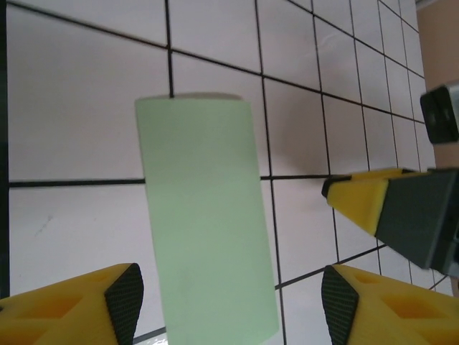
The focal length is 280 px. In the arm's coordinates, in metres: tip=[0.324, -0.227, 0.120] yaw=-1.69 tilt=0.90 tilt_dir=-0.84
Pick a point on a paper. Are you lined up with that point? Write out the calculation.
Paper: pixel (204, 215)
Going straight down, the gripper lands at: (119, 252)
Gap right in the picture ≈ 0.063 m
Gap up in the picture ≈ 0.024 m
Picture right, in the arm's axes = (cos(yaw), sin(yaw)) = (cos(-1.69), sin(-1.69)) = (-0.119, -0.993)
Picture up, in the arm's axes = (-sin(yaw), cos(yaw)) = (0.993, -0.119)
Move = gap right · picture right + gap up · picture up = 0.063 · (-0.119, -0.993) + 0.024 · (0.993, -0.119) = (0.016, -0.065) m
New position = tip + move = (0.324, -0.227) + (0.016, -0.065) = (0.340, -0.292) m
Distance to move = √(0.016² + (-0.065)²) = 0.067 m
Lined up (within 0.02 m)? 0.067 ≥ 0.02, so no
